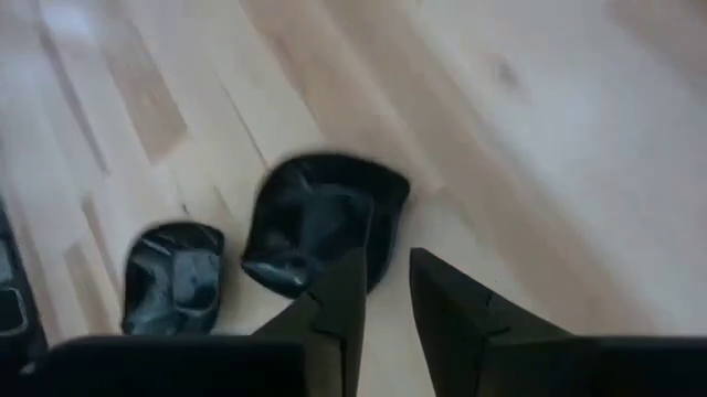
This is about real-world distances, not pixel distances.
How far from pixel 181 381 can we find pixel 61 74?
0.422m

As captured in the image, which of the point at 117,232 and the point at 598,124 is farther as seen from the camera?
the point at 117,232

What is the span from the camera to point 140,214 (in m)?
0.292

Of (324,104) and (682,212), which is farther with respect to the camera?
(324,104)

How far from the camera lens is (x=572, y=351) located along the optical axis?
3.9cm

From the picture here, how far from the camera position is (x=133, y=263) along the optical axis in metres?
0.250

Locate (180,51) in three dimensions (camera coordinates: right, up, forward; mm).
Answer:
(-135, 124, 287)

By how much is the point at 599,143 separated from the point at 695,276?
0.237 feet

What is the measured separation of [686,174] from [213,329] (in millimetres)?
291

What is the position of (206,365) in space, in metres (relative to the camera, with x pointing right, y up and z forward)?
(-0.014, -0.016, 0.036)

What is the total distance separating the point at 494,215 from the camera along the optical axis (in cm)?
19.4

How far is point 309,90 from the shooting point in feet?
0.792

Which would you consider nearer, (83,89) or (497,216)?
(497,216)

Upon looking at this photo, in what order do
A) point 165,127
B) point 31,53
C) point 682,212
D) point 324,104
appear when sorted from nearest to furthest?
point 682,212 → point 324,104 → point 165,127 → point 31,53

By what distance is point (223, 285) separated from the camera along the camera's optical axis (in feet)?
0.844

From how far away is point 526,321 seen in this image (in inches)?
2.45

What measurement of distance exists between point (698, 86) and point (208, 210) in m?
0.292

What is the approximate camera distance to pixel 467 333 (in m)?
0.065

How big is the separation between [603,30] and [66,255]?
432mm

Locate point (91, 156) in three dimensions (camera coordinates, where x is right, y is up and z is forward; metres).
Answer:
(-0.230, 0.044, 0.319)

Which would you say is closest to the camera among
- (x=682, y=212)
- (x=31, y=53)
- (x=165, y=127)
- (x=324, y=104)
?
(x=682, y=212)

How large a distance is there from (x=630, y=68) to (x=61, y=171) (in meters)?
0.438

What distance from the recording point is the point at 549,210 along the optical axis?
18.4 cm
